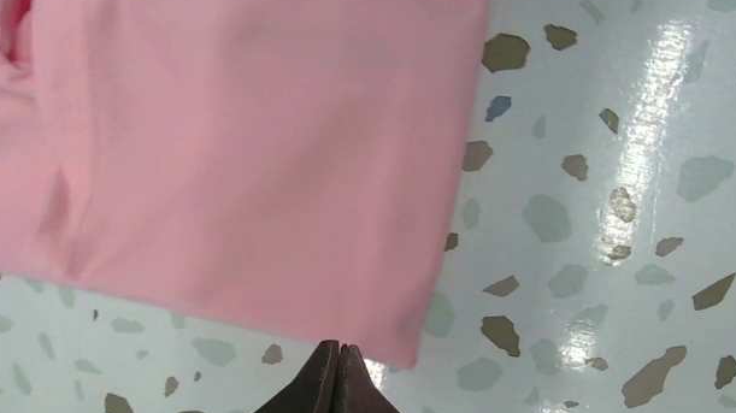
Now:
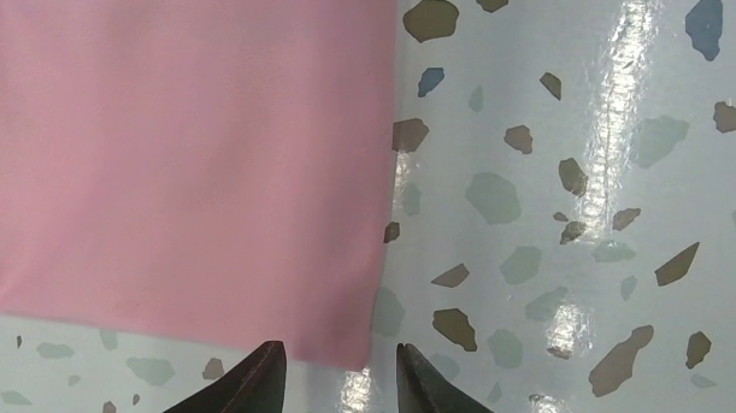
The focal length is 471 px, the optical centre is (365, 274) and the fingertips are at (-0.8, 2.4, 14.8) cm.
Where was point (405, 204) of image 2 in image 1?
[465, 217]
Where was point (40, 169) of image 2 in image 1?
[137, 163]
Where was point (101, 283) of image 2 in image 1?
[178, 269]
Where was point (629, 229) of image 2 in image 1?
[671, 256]
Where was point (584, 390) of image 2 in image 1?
[617, 401]
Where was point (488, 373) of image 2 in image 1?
[528, 378]
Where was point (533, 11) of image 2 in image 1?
[598, 51]
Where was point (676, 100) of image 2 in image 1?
[724, 142]
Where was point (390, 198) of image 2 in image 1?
[453, 211]
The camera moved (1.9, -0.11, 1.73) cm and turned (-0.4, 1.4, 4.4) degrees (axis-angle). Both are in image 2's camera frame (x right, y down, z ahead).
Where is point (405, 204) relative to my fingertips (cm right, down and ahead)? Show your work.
In image 1: (465, 217)
Lens distortion: small
With the camera's turn undone = (465, 217) rotated by (0.4, -1.4, -4.4) degrees = (448, 207)
Disparity in x = 448 - 405 = 43 px
Pixels from centre = 448 - 365 = 83 px
Depth = (focal length * move right - pixels from centre * move ahead) / disparity = (471 * 1.9 - 83 * 1.73) / 43 = (894.9 - 143.59) / 43 = 751.31 / 43 = 17.5 cm
Right of the camera = (x - centre x) * depth / focal length = (405 - 365) * 17.5 / 471 = 1.5 cm
Down from the camera = (y - centre y) * depth / focal length = (204 - 274) * 17.5 / 471 = -2.6 cm
Offset = (right, down, depth) - fingertips = (1.5, -2.6, 17.5) - (-0.8, 2.4, 14.8) = (2.3, -5.0, 2.7) cm
Is that point where the fingertips would close? no
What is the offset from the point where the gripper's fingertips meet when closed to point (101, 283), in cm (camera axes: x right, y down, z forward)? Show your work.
In image 1: (178, 269)
Lens distortion: small
With the camera's turn undone = (178, 269) rotated by (0.4, -1.4, -4.4) degrees = (165, 281)
Disparity in x = 165 - 101 = 64 px
Pixels from centre = 165 - 365 = -200 px
Depth = (focal length * move right - pixels from centre * move ahead) / disparity = (471 * 1.9 - (-200) * 1.73) / 64 = (894.9 - (-346)) / 64 = 1240.9 / 64 = 19.4 cm
Right of the camera = (x - centre x) * depth / focal length = (101 - 365) * 19.4 / 471 = -10.9 cm
Down from the camera = (y - centre y) * depth / focal length = (283 - 274) * 19.4 / 471 = 0.4 cm
Offset = (right, down, depth) - fingertips = (-10.9, 0.4, 19.4) - (-0.8, 2.4, 14.8) = (-10.1, -2.0, 4.6) cm
Is that point where the fingertips would close? no
